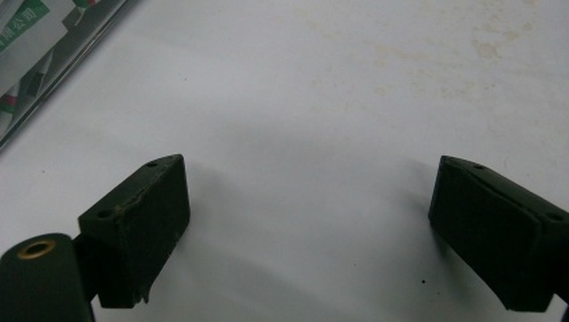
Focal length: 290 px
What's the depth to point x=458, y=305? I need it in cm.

10.1 centimeters

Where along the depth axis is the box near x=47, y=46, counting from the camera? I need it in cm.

12.9 centimeters

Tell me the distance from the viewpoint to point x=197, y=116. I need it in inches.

5.3 inches

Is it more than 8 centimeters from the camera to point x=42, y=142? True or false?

true

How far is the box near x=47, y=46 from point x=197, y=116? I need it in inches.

2.8 inches

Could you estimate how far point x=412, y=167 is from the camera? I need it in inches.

4.8 inches

